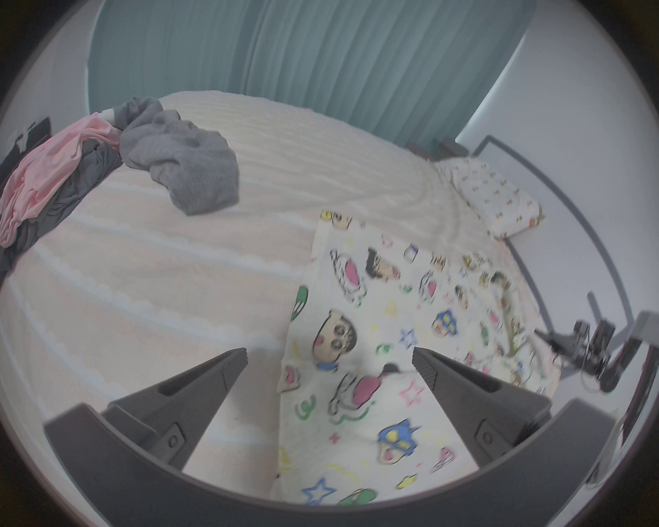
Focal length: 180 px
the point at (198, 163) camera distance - 15.9 cm
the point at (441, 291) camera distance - 26.0 cm
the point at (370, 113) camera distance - 103.5 cm
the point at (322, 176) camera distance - 33.7 cm
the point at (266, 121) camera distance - 45.9 cm
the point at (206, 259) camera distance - 16.1 cm
